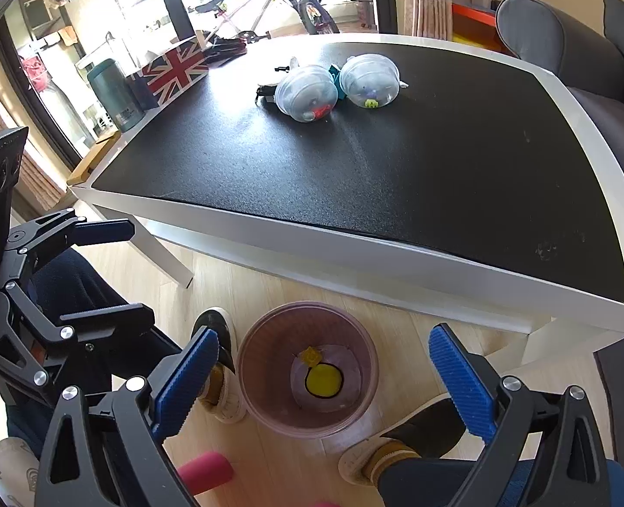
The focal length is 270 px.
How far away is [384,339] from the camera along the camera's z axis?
1.810ft

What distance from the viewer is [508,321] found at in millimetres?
309

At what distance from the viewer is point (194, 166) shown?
0.796 feet

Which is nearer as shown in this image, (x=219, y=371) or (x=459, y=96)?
(x=459, y=96)

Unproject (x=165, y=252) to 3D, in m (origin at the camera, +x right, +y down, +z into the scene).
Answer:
(-0.374, -0.004, 0.610)

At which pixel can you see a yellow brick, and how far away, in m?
[310,356], 0.538 m

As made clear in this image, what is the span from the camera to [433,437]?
0.363m

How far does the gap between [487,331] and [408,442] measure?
315 mm

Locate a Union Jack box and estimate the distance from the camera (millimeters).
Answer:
(176, 71), 400 millimeters

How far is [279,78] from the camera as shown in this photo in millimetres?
260

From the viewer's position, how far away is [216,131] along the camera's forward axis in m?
0.273

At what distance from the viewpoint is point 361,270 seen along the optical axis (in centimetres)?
19.0

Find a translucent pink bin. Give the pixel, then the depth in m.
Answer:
(252, 390), 0.372 m

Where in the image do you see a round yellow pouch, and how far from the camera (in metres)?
[324,381], 0.506 metres

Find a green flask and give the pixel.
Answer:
(115, 94)

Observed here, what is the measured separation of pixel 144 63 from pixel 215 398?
2.301 ft

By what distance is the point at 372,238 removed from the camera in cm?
16.0

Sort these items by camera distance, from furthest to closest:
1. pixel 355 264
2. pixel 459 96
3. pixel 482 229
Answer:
pixel 459 96
pixel 355 264
pixel 482 229

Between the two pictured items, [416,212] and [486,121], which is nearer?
[416,212]

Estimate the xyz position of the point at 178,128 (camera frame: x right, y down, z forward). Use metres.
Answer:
(-0.186, -0.172, 0.309)

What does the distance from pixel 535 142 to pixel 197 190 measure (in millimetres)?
333

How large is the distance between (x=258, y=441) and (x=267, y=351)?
24.4 cm
